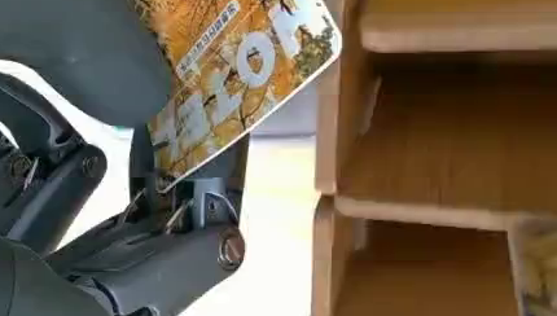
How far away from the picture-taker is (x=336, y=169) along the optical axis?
0.101 meters

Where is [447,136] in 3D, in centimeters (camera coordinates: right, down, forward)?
(3.1, -0.4, 11.4)

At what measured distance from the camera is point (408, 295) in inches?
4.48

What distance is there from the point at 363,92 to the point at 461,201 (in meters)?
0.033

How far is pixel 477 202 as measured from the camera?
0.097 m

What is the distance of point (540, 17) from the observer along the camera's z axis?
9.0 centimetres

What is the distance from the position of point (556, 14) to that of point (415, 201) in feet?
0.114

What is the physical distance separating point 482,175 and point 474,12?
1.08 inches

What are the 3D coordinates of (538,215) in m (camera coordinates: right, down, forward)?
(0.038, 0.009, 0.093)

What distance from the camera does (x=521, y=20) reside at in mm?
90

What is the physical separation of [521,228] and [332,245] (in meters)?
0.029

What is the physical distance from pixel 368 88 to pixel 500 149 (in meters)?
0.029

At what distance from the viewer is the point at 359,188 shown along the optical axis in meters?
0.103

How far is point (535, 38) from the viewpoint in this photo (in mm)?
89

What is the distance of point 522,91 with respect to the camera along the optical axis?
0.126 meters

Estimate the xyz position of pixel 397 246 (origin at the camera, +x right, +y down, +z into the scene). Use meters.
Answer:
(0.024, 0.019, 0.126)

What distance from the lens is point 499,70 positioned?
136 mm
